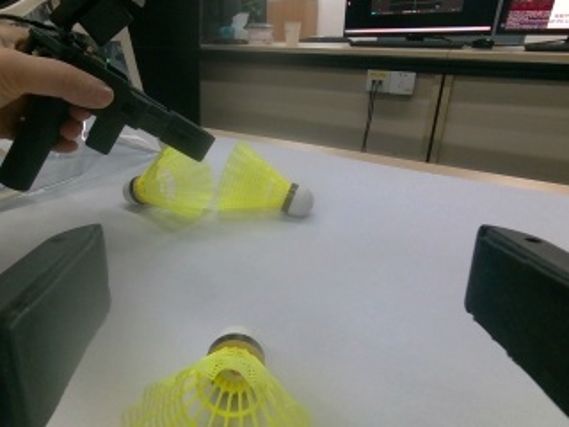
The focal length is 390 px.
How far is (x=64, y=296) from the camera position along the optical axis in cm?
6.8

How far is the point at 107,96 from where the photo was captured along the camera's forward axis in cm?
23.3

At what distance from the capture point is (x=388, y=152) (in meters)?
1.53

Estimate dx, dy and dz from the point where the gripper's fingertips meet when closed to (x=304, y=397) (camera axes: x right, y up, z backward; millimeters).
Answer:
(10, -77, -64)

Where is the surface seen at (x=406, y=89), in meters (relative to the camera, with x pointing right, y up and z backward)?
(0.422, 0.431, -1.384)

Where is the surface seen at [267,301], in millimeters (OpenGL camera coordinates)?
(-11, -54, -236)

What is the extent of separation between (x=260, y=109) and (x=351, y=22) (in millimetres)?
532

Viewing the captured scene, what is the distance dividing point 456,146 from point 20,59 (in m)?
1.44

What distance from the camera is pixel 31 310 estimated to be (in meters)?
0.06

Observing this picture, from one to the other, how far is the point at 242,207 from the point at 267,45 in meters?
1.28

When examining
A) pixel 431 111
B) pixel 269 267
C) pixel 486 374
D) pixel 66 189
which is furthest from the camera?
pixel 431 111

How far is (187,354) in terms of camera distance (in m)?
0.19

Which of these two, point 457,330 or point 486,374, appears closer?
point 486,374

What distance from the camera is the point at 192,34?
4.276 ft

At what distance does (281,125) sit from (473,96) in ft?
2.38

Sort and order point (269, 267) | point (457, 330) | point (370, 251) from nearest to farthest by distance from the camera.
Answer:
point (457, 330) → point (269, 267) → point (370, 251)

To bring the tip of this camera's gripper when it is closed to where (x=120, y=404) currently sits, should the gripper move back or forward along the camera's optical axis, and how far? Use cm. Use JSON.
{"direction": "forward", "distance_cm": 5.4}

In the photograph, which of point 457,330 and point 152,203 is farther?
point 152,203

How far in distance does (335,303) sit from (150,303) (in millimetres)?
112

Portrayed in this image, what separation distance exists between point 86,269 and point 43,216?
0.30 m

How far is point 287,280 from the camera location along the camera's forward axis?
0.842 feet

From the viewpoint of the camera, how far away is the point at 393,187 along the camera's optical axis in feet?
1.33

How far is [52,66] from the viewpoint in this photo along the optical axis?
8.44 inches

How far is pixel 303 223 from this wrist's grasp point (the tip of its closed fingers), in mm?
218

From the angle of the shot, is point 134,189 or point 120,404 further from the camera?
point 134,189

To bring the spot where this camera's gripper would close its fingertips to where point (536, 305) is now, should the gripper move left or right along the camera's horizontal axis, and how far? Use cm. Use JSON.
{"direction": "right", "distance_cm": 4.6}

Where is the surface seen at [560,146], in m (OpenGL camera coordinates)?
(0.874, 0.212, -1.295)
